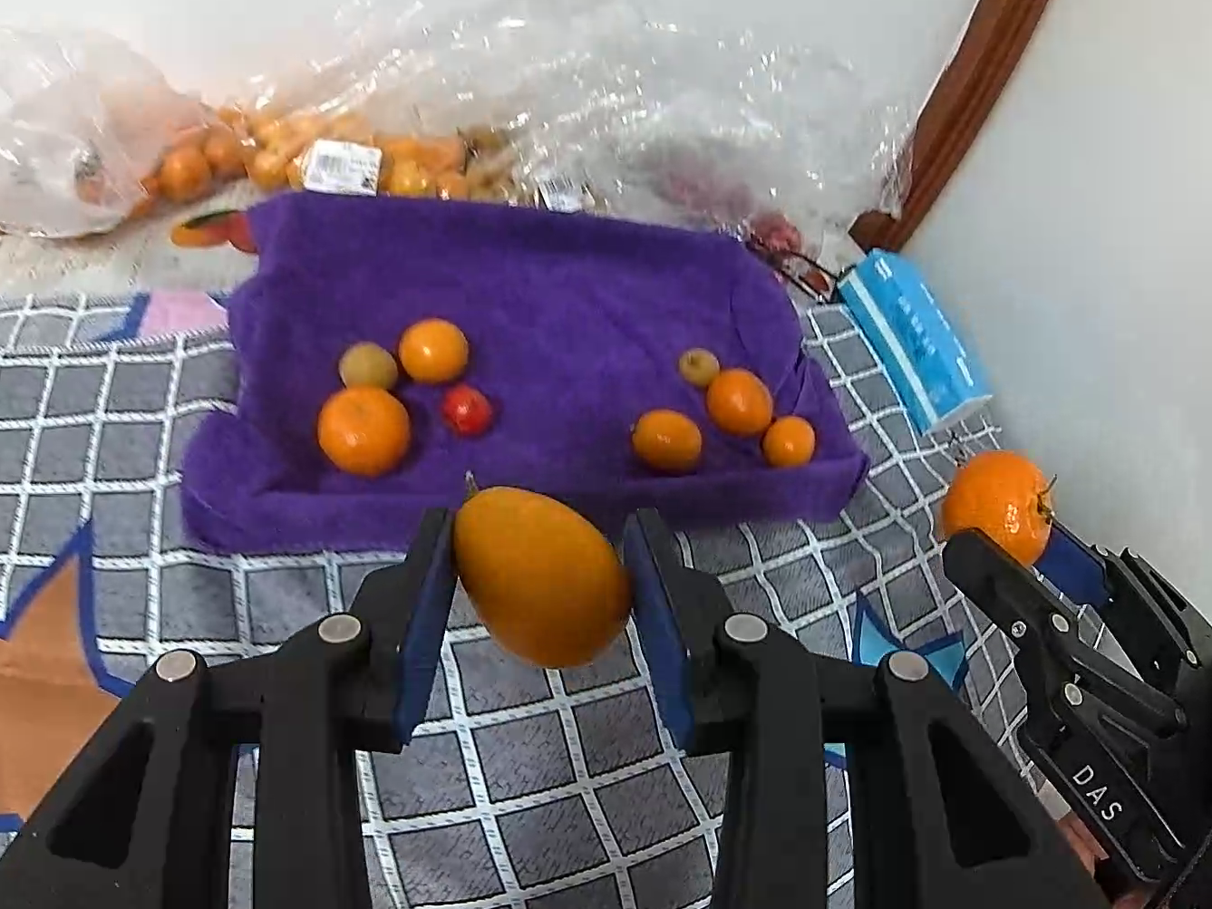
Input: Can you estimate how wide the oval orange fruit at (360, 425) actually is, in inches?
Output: Approximately 1.6 inches
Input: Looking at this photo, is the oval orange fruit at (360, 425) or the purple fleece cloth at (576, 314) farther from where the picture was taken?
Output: The purple fleece cloth
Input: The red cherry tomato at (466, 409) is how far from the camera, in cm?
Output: Approximately 26.3 centimeters
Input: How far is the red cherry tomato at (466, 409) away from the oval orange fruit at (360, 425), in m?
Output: Approximately 0.054 meters
